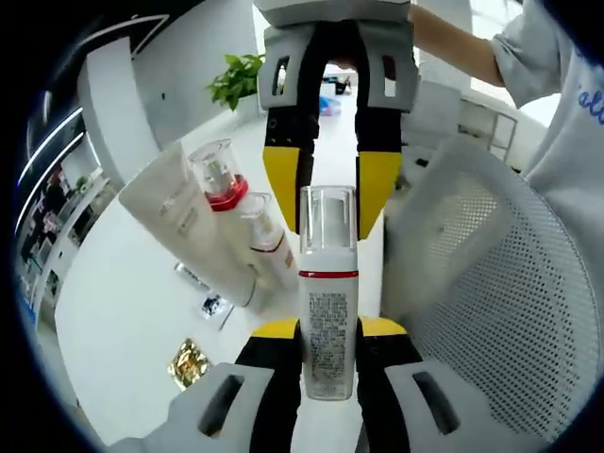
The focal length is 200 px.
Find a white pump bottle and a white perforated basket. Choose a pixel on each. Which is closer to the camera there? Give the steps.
White pump bottle: at (328, 321), depth ≈ 8.9 cm
White perforated basket: at (490, 284), depth ≈ 11.1 cm
Comparison: 8.9 < 11.1
Closer to the camera: white pump bottle
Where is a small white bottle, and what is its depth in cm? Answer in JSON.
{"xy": [266, 245], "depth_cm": 15.9}
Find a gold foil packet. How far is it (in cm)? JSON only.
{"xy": [189, 363], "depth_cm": 16.0}
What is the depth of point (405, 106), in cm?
7.4
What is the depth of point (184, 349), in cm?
17.2
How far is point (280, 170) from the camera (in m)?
0.09
